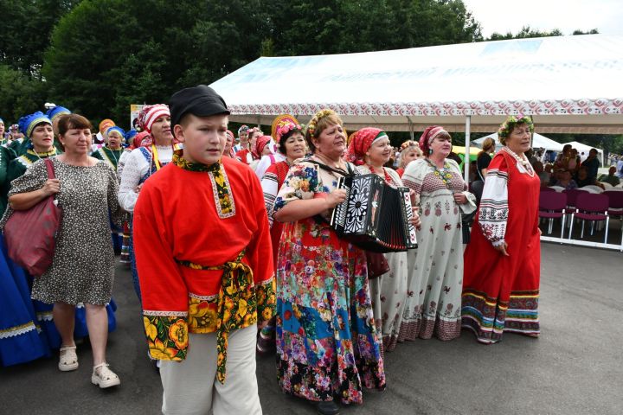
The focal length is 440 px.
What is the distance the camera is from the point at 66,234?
3.33 m

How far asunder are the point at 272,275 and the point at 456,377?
86.4 inches

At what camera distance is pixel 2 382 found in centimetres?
350

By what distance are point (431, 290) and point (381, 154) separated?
5.30 feet

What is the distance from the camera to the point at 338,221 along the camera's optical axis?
2.84m

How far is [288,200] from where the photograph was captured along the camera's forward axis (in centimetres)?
291

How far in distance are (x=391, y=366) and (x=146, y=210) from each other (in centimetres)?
274

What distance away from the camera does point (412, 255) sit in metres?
4.28

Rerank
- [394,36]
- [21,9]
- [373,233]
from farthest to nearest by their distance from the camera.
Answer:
[21,9], [394,36], [373,233]

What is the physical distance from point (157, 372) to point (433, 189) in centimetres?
292

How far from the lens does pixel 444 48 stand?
12.8 meters

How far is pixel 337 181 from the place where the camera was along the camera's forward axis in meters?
3.07

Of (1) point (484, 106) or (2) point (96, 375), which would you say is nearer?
(2) point (96, 375)

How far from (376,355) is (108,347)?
253cm

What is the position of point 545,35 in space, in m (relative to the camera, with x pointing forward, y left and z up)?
(38.44, -20.47, 15.10)

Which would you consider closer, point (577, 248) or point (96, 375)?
point (96, 375)

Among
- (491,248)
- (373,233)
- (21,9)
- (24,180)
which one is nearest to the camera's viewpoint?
(373,233)

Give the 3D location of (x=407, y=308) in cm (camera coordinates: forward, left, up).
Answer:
(429, -93, -98)

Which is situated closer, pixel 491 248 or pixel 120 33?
pixel 491 248

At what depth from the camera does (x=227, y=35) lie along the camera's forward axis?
2719 centimetres

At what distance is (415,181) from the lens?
4.19 metres

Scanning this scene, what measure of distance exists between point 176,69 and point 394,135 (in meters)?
15.1

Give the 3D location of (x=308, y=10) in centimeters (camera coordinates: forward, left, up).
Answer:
(2756, 19, 1235)
